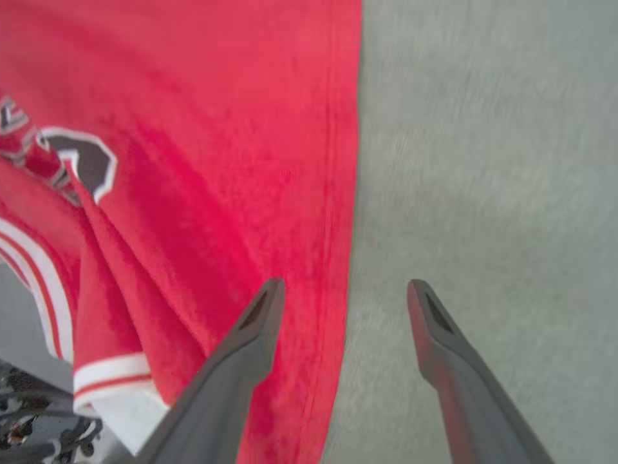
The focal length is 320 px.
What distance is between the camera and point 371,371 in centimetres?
17.7

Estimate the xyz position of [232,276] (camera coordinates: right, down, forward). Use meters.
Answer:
(-0.039, 0.023, 0.167)

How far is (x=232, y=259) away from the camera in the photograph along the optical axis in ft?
0.554

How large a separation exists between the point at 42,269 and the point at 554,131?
0.287m

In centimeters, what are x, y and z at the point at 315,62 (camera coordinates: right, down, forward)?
(0.3, -9.0, 16.9)

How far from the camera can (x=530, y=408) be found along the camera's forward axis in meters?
0.159

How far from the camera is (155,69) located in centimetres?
17.8

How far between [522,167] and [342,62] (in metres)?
0.113

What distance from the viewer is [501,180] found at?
162mm

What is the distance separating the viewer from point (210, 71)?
17.6cm

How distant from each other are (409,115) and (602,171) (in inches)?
4.35

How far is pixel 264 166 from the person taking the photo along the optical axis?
0.171m

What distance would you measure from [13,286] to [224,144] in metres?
0.171

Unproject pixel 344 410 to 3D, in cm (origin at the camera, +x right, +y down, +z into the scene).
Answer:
(2.0, 10.3, 18.2)

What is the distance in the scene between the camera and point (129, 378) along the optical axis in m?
0.152

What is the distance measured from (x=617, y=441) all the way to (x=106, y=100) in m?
0.334

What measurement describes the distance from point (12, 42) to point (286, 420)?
26.4 cm

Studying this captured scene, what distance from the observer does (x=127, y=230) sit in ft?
0.528
